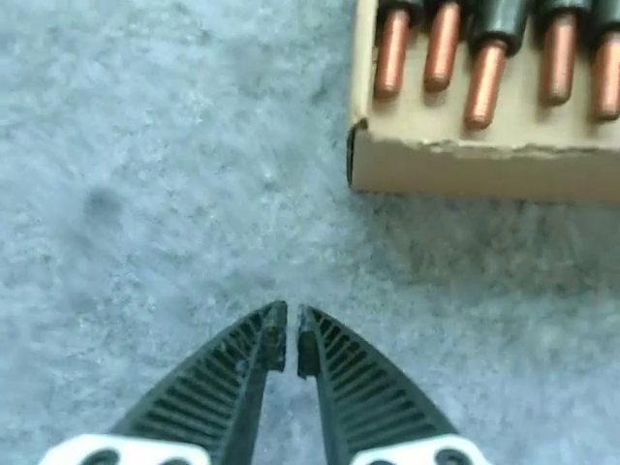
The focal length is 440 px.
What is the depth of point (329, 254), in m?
0.149
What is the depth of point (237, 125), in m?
0.160
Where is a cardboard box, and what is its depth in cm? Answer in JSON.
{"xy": [408, 144], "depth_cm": 10.3}
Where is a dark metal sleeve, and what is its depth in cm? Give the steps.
Pixel: (500, 19)
Endpoints: (473, 24), (524, 28)
Size in pixels = sqrt((524 - 473)**2 + (28 - 24)**2) = 51 px
True size ~ 1.7 cm
Distance from the camera = focal length * true size / size in pixels = 440 * 1.7 / 51 = 14.7 cm
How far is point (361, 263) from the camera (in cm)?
14.8
